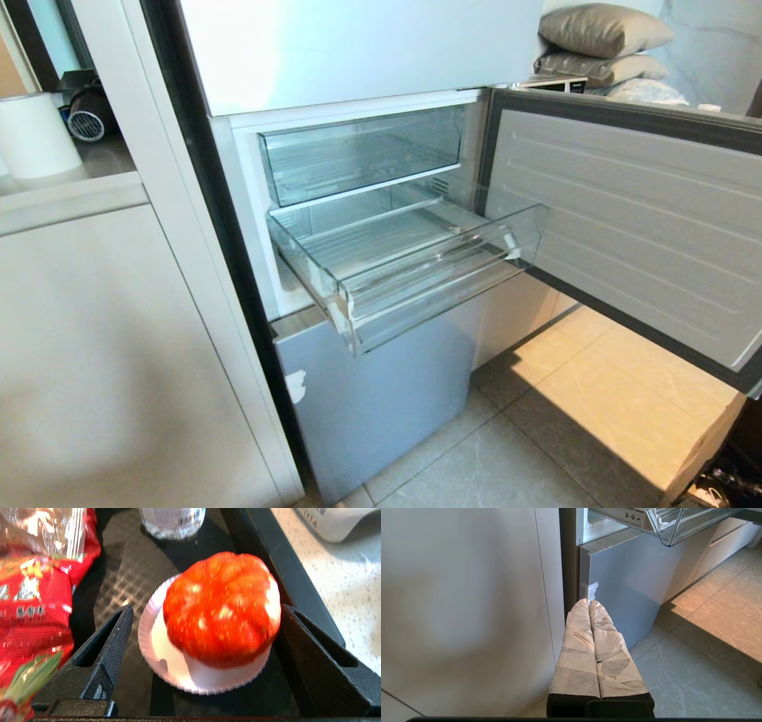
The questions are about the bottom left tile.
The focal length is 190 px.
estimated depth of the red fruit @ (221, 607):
10.3cm.
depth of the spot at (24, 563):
13.7cm.
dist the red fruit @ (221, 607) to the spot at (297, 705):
10.3cm.
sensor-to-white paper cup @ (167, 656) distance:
14.2cm.
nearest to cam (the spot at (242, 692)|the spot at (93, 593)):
The spot at (242, 692).
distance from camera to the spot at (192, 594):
11.2cm.
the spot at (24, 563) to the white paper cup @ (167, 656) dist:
12.1cm.
